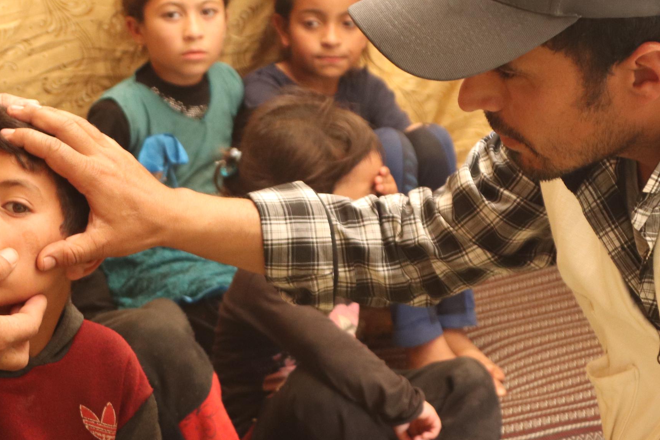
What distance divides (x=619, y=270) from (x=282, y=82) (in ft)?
5.03

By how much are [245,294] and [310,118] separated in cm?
37

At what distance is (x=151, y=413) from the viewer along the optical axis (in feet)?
4.46

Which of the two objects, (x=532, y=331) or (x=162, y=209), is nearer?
(x=162, y=209)

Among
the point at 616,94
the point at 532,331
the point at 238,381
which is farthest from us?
the point at 532,331

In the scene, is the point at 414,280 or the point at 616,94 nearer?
the point at 616,94

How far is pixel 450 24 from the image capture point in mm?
1124

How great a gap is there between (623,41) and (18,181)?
2.11 feet

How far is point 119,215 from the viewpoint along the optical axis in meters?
1.32

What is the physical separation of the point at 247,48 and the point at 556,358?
101 cm

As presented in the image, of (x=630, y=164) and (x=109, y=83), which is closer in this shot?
(x=630, y=164)

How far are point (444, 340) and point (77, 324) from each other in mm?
1167

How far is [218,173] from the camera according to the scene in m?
2.45

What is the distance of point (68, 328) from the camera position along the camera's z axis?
1.33m

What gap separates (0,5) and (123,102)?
1.00ft

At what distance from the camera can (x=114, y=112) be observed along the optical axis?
7.92ft

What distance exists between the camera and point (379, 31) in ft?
3.83

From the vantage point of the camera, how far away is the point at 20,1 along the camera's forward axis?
245cm

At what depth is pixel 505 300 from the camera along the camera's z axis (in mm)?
2631

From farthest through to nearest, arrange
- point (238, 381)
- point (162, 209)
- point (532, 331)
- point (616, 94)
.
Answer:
point (532, 331) → point (238, 381) → point (162, 209) → point (616, 94)

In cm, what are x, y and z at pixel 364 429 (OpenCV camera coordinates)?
(6, 33, 189)

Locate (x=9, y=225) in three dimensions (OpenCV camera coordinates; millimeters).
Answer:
(-337, 7, 1271)

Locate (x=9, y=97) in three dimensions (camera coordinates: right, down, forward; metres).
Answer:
(-0.35, -0.13, 1.32)
